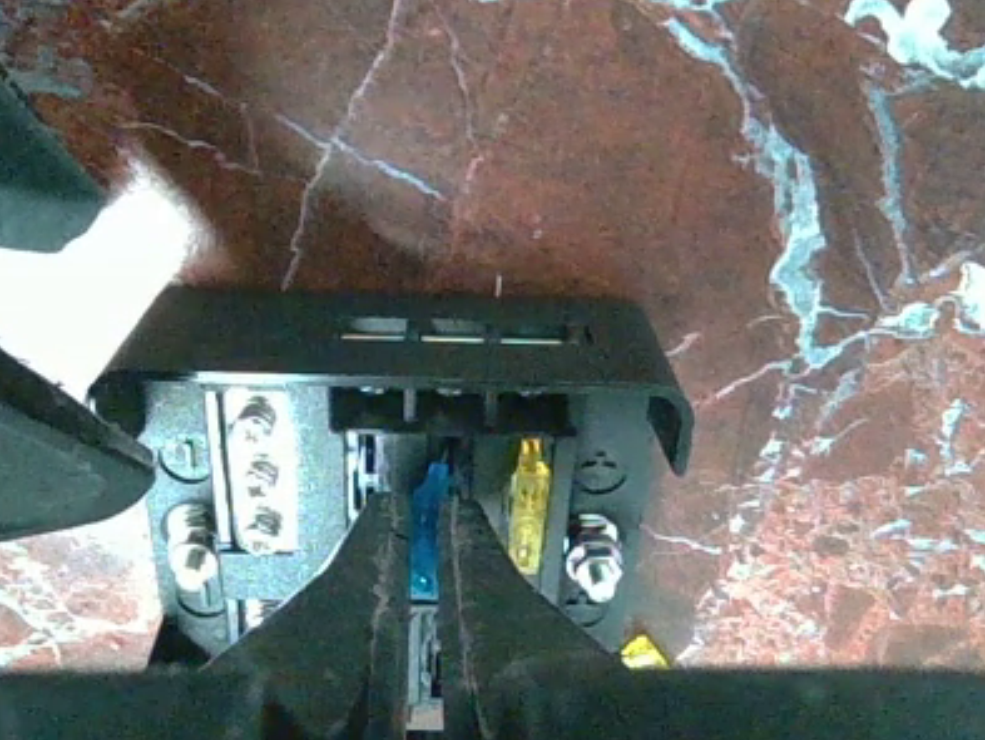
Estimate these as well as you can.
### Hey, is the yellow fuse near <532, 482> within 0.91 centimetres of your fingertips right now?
No.

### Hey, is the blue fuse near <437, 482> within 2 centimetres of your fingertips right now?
Yes.

